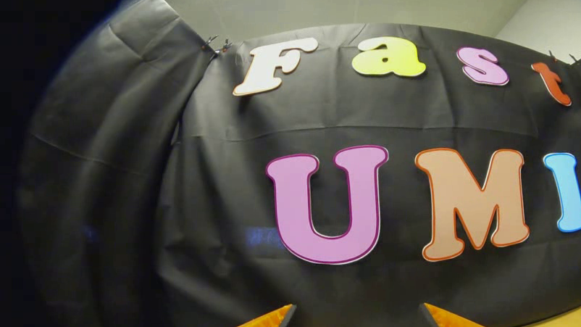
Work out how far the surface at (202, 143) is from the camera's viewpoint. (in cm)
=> about 77 centimetres
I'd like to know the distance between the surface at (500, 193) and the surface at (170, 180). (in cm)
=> about 100 centimetres
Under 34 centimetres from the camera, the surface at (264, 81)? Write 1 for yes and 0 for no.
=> 0
